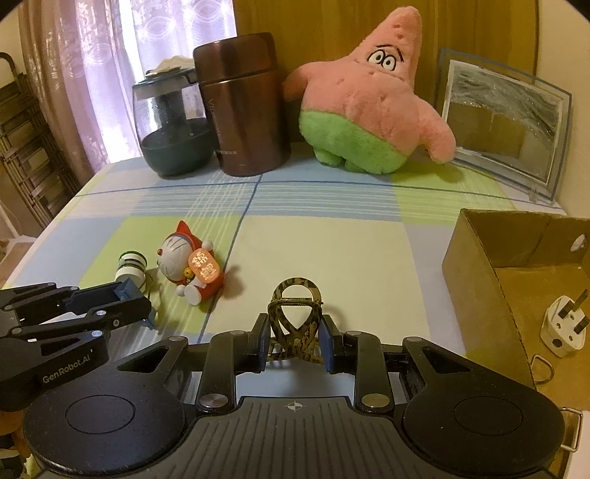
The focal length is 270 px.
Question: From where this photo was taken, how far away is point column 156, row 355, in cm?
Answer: Depth: 7.8 cm.

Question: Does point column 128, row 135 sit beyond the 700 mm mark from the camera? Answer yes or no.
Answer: yes

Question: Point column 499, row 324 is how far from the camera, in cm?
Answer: That's 11.6 cm.

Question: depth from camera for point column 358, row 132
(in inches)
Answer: I'd estimate 11.1 in.

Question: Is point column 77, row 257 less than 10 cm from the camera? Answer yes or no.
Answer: no

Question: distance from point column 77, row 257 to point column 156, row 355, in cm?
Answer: Looks like 30.9 cm.

